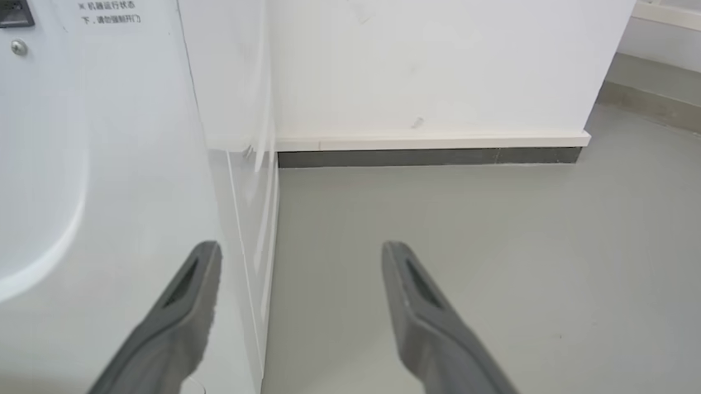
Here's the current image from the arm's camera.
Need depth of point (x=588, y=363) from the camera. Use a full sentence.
Relative to the camera, point (x=588, y=363) sits at a depth of 58.3 centimeters.
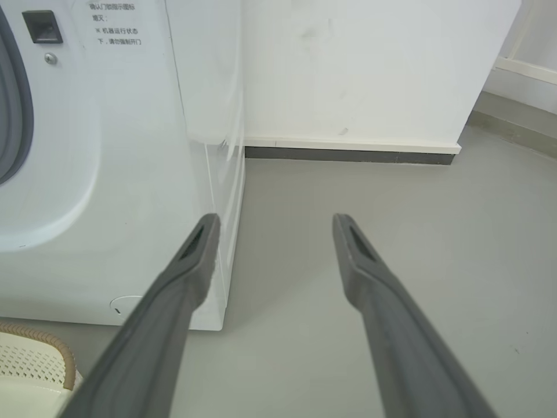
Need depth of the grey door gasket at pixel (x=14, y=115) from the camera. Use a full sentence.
Relative to the camera, the grey door gasket at pixel (x=14, y=115) sits at a depth of 23.8 centimeters.
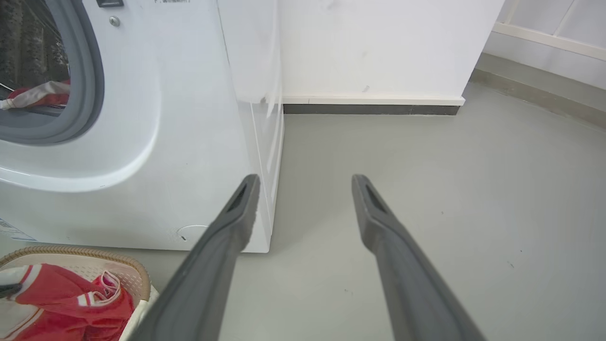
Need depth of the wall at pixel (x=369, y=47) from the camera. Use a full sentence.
Relative to the camera, the wall at pixel (x=369, y=47) sits at a depth of 74.3 centimeters.
